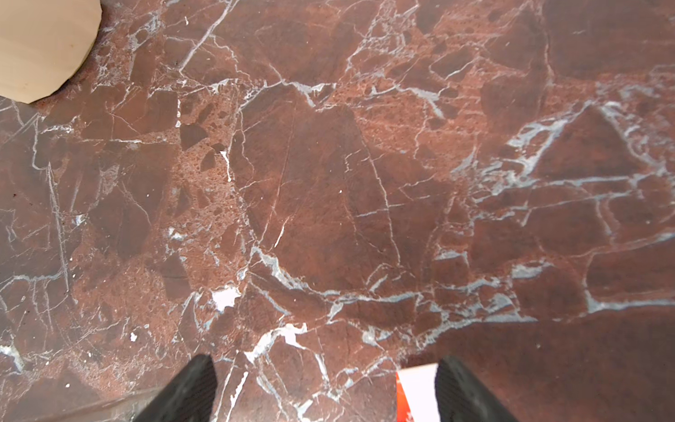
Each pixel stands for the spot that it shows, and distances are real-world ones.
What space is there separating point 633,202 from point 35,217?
0.458 m

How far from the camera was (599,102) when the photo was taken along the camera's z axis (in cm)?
16.8

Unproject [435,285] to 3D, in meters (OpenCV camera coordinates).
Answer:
(0.052, 0.037, 0.170)

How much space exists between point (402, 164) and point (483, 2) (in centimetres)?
11.7

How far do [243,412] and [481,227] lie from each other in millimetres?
168

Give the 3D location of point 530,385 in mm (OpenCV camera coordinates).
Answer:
(88, 74, 149)

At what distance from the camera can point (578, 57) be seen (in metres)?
0.177

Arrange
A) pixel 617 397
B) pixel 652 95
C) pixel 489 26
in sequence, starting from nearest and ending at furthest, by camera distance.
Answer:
pixel 617 397 < pixel 652 95 < pixel 489 26

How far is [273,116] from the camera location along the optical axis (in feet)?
0.753

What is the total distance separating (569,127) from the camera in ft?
0.555

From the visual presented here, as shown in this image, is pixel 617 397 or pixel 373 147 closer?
pixel 617 397

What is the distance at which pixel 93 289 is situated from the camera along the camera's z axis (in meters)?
0.240

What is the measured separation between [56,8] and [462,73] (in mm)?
389

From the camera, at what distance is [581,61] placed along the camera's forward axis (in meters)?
0.175

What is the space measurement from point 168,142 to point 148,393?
0.178 meters

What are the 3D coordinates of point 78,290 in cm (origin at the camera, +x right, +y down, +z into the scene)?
(-21.3, 6.1, 24.4)

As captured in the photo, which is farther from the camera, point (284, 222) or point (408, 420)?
point (284, 222)

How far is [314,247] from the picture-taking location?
0.194m

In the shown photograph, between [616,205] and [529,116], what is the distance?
5.8 centimetres

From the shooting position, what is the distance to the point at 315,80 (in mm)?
226

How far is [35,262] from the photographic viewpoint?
10.58 inches

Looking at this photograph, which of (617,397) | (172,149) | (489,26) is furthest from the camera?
(172,149)

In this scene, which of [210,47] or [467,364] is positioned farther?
[210,47]
